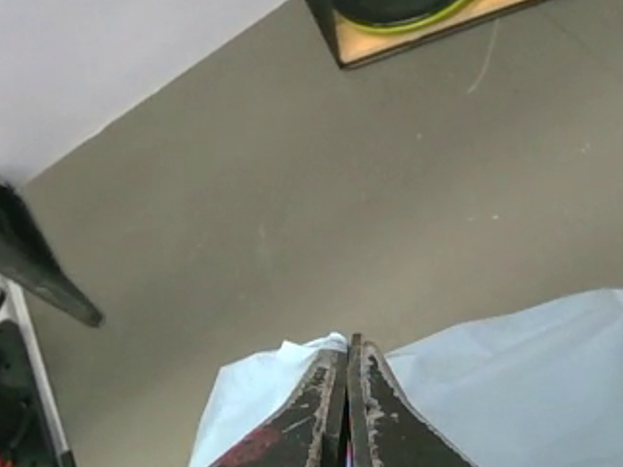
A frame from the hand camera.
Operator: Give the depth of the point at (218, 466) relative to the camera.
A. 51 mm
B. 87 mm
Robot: B. 87 mm
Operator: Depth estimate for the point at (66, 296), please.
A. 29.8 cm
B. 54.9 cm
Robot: A. 29.8 cm
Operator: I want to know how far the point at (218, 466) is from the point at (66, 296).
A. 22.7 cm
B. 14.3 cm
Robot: A. 22.7 cm
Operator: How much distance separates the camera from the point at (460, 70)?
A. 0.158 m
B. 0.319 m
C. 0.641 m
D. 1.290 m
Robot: C. 0.641 m
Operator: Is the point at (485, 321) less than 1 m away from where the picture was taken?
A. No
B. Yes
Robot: B. Yes
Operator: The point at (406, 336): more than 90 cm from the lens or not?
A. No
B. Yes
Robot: A. No
